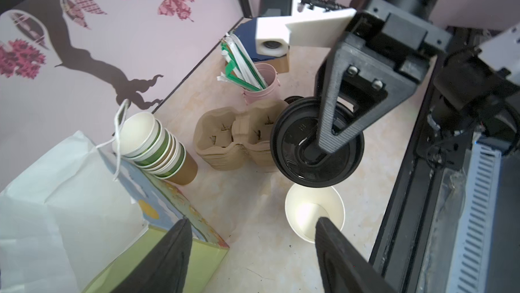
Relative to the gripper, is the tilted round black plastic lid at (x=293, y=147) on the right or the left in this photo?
right
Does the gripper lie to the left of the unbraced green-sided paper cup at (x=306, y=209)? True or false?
True
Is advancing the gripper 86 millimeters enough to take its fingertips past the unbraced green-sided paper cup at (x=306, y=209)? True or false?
False
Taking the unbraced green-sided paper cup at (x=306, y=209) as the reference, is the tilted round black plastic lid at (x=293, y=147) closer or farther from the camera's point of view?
closer
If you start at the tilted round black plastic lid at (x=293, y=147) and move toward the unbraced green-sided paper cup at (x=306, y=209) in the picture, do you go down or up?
down
